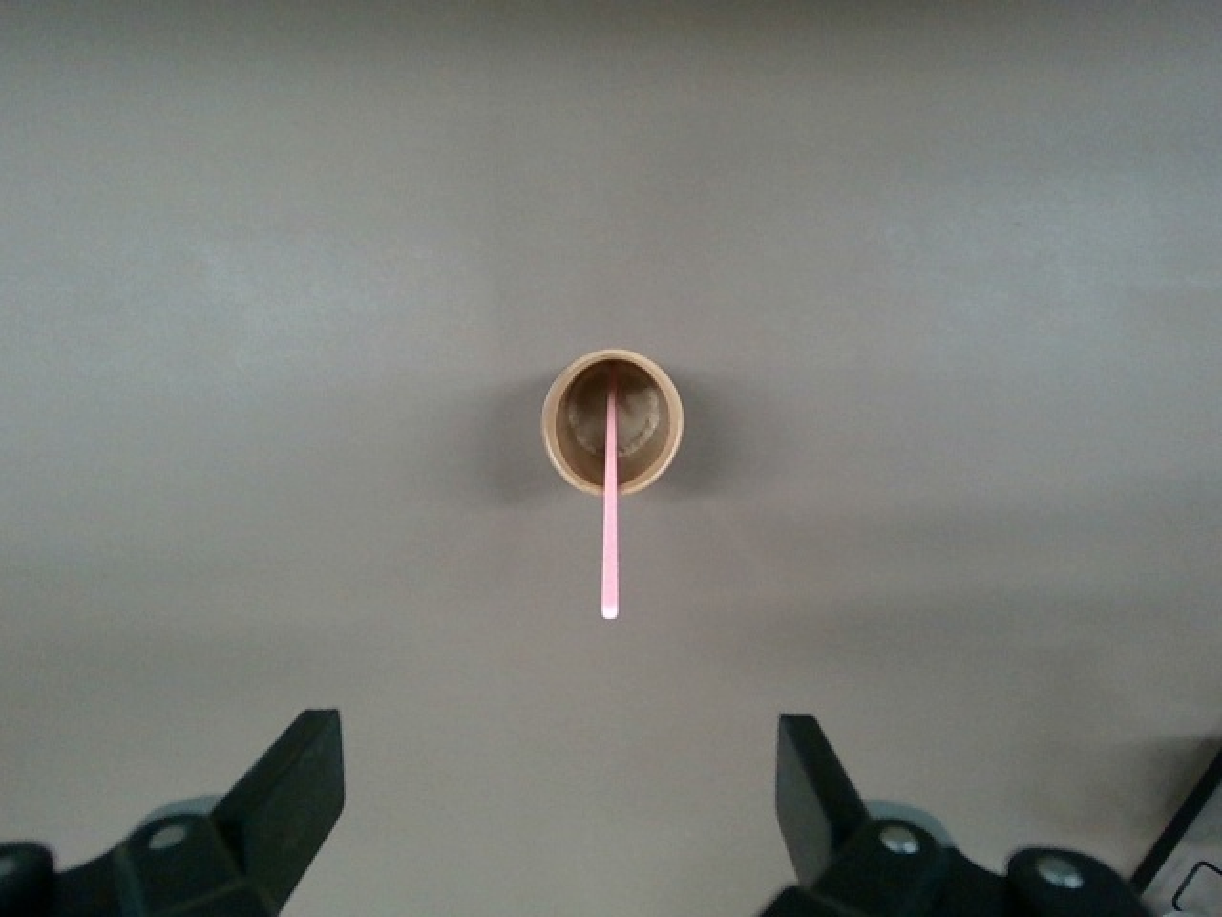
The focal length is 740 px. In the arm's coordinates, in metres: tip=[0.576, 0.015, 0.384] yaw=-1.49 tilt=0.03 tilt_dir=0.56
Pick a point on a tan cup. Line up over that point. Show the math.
Tan cup: at (659, 447)
Going straight down, the gripper lands at: (604, 497)
Gap right in the image ≈ 0.037 m
Gap up in the image ≈ 0.042 m
Image right, in the arm's axes = (cos(yaw), sin(yaw)) = (cos(-1.49), sin(-1.49)) = (0.081, -0.997)
Image up, in the arm's axes = (-sin(yaw), cos(yaw)) = (0.997, 0.081)
Move = gap right × image right + gap up × image up = 0.037 × (0.081, -0.997) + 0.042 × (0.997, 0.081) = (0.045, -0.033) m
New position = tip + move = (0.576, 0.015) + (0.045, -0.033) = (0.621, -0.018) m
Distance to move = √(0.045² + (-0.033)²) = 0.056 m
Lined up before moving (within 0.02 m)? 0.056 ≥ 0.02, so no
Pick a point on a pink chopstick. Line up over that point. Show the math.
Pink chopstick: at (613, 495)
Going straight down, the gripper lands at: (604, 497)
Gap right in the image ≈ 0.009 m
Gap up in the image ≈ 0.018 m
Image right, in the arm's axes = (cos(yaw), sin(yaw)) = (cos(-1.49), sin(-1.49)) = (0.081, -0.997)
Image up, in the arm's axes = (-sin(yaw), cos(yaw)) = (0.997, 0.081)
Move = gap right × image right + gap up × image up = 0.009 × (0.081, -0.997) + 0.018 × (0.997, 0.081) = (0.019, -0.008) m
New position = tip + move = (0.576, 0.015) + (0.019, -0.008) = (0.595, 0.007) m
Distance to move = √(0.019² + (-0.008)²) = 0.021 m
Lined up before moving (within 0.02 m)? 0.021 ≥ 0.02, so no
